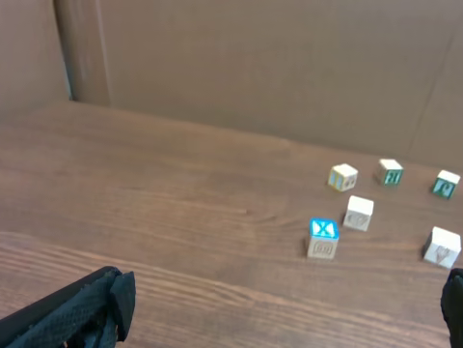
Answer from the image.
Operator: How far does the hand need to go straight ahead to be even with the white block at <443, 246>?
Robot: 20.7 centimeters
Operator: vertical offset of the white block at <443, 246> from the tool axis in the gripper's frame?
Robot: 15.3 centimeters down
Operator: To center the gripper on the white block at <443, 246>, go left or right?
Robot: Right
